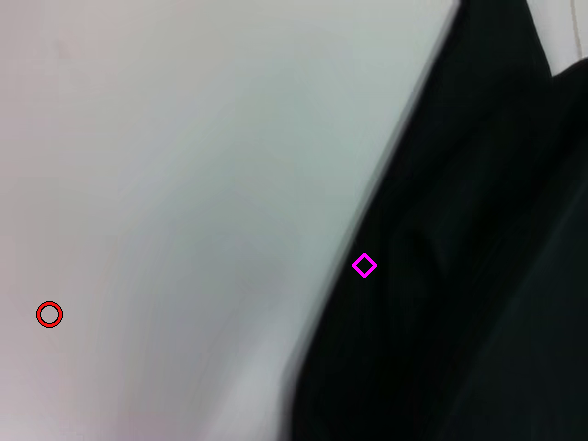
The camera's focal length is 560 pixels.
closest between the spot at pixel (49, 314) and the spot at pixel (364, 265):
the spot at pixel (49, 314)
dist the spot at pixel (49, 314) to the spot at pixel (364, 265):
107 mm
